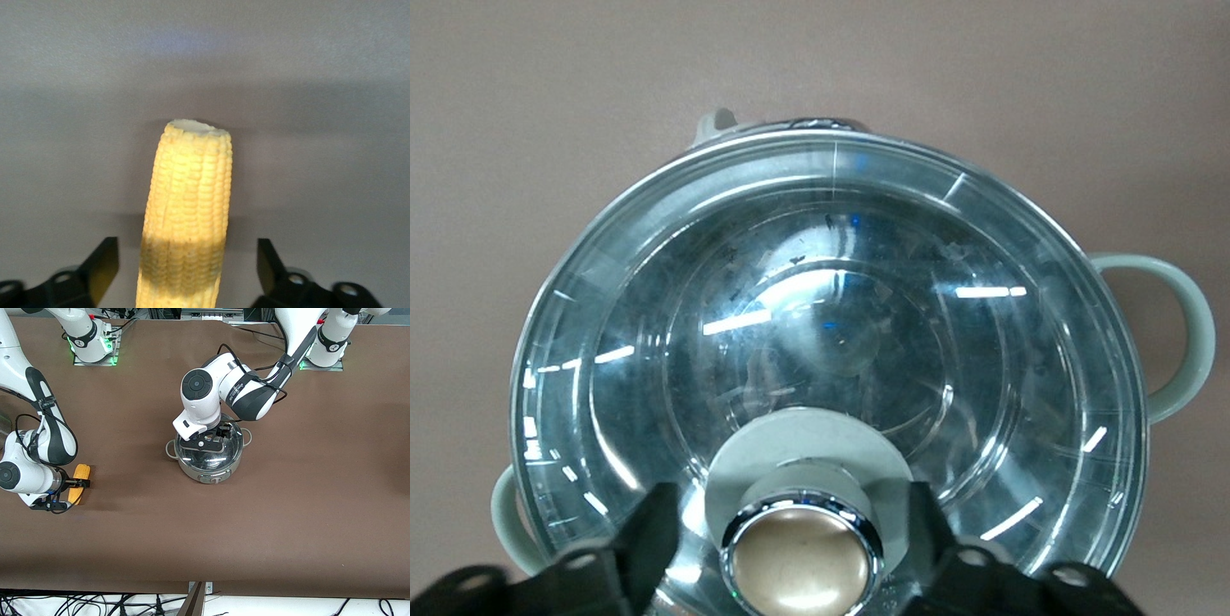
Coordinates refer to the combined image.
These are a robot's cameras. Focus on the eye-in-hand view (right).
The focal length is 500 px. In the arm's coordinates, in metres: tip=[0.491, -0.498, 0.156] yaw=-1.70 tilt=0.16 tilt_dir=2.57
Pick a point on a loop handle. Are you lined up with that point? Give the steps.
Loop handle: pixel (1200, 336)
Spot straight below the gripper: (792, 501)
Error right in the image ≈ 0.173 m
Error up in the image ≈ 0.034 m
Image right, in the arm's axes = (cos(yaw), sin(yaw)) = (cos(-1.70), sin(-1.70)) = (-0.129, -0.992)
Image up, in the arm's axes = (-sin(yaw), cos(yaw)) = (0.992, -0.129)
Move = error right × image right + error up × image up = 0.173 × (-0.129, -0.992) + 0.034 × (0.992, -0.129) = (0.011, -0.176) m
New position = tip + move = (0.491, -0.498) + (0.011, -0.176) = (0.502, -0.674) m
Length of the move = √(0.011² + (-0.176)²) = 0.176 m
Lined up (within 0.02 m)? 0.176 ≥ 0.02, so no
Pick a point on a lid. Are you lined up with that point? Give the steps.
Lid: pixel (833, 295)
Spot straight below the gripper: (792, 501)
Error right in the image ≈ 0.012 m
Error up in the image ≈ 0.058 m
Image right, in the arm's axes = (cos(yaw), sin(yaw)) = (cos(-1.70), sin(-1.70)) = (-0.129, -0.992)
Image up, in the arm's axes = (-sin(yaw), cos(yaw)) = (0.992, -0.129)
Move = error right × image right + error up × image up = 0.012 × (-0.129, -0.992) + 0.058 × (0.992, -0.129) = (0.056, -0.019) m
New position = tip + move = (0.491, -0.498) + (0.056, -0.019) = (0.547, -0.517) m
Length of the move = √(0.056² + (-0.019)²) = 0.059 m
Lined up (within 0.02 m)? 0.059 ≥ 0.02, so no
